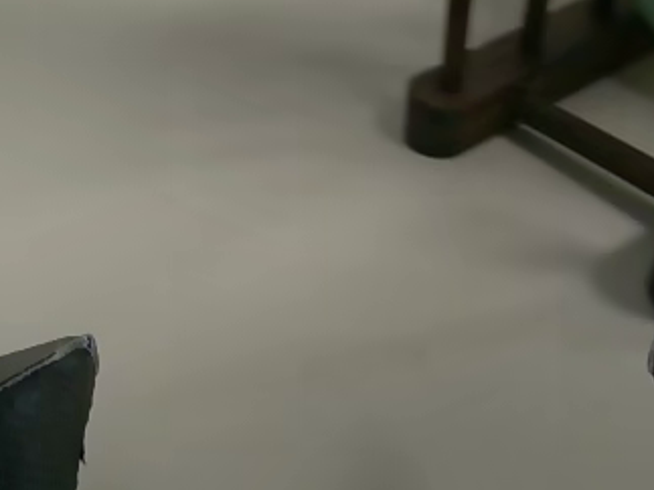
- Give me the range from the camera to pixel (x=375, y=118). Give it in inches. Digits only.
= 10.5
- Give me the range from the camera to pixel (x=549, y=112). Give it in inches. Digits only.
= 9.7
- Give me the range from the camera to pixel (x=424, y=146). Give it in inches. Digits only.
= 9.9
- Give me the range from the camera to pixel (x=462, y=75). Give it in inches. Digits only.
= 9.7
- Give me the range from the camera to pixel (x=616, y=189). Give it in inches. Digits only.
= 9.4
